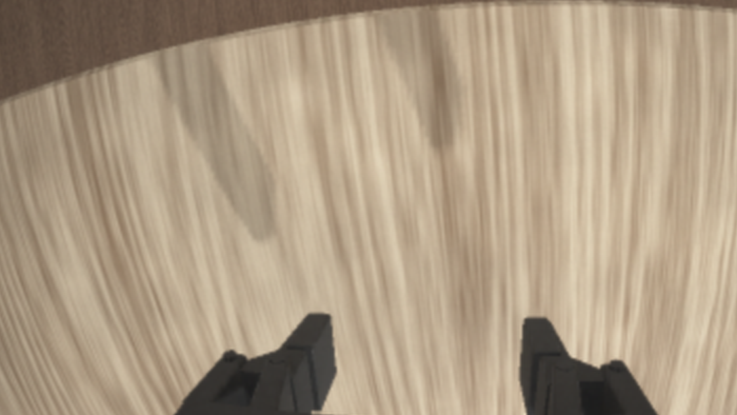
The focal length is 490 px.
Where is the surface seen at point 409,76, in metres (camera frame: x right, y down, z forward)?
(0.013, -0.043, 0.157)

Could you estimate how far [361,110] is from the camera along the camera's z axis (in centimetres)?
16.1

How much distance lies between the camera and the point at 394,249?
175 mm

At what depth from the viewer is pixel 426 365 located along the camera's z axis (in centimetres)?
19.0

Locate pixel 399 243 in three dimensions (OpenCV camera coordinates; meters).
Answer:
(0.011, 0.013, 0.175)

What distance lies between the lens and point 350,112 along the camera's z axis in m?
0.161

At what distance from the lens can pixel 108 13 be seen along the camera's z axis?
0.727 m

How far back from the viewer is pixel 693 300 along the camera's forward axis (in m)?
0.180

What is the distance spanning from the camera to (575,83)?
155mm

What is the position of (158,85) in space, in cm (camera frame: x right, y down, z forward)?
(-7.5, -4.2, 16.0)

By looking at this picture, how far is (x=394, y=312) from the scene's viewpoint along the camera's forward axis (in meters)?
0.183

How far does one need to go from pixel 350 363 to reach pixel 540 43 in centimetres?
14.0

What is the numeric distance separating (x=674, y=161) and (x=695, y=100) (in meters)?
0.026

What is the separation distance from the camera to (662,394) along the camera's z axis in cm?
19.6
